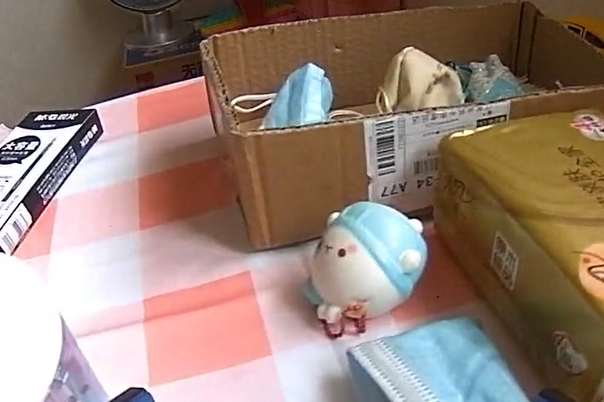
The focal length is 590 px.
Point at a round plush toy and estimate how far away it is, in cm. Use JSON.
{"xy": [370, 267], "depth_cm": 23.2}
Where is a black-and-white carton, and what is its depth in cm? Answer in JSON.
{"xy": [17, 181], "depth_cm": 33.1}
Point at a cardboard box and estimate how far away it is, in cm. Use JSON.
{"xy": [319, 169], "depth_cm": 26.4}
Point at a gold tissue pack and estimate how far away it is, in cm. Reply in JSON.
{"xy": [602, 240], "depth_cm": 19.8}
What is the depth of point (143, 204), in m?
0.34
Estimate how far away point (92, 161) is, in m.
0.38
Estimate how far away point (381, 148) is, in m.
0.27
